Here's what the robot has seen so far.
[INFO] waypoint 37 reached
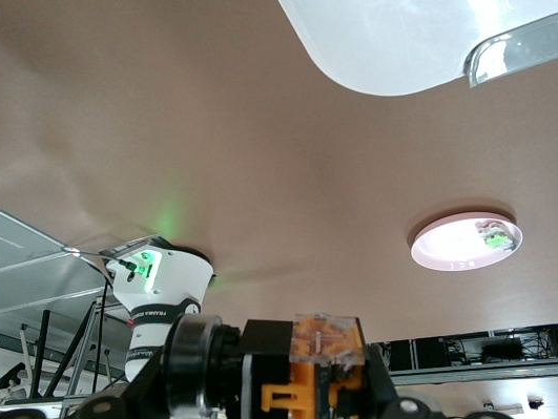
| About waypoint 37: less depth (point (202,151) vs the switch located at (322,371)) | switch located at (322,371) |
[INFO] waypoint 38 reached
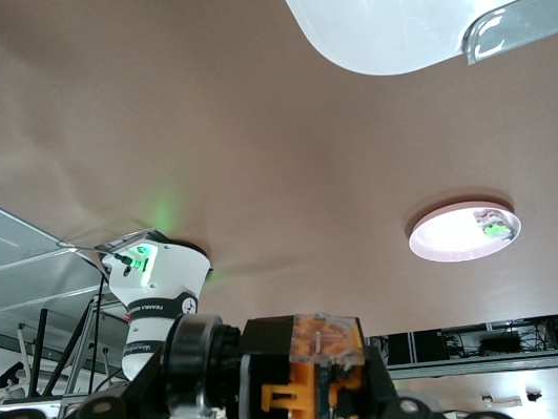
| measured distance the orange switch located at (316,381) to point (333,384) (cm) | 0.7 |
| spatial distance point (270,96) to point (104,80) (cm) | 18.7 |
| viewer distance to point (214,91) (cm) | 47.4 |
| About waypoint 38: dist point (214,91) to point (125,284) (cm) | 44.7 |
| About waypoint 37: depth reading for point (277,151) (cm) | 54.2 |
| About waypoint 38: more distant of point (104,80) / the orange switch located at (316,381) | point (104,80) |
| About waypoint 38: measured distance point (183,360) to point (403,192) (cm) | 54.1 |
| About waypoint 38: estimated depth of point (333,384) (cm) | 12.6 |
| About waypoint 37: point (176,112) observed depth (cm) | 49.6 |
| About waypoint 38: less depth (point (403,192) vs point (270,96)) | point (270,96) |
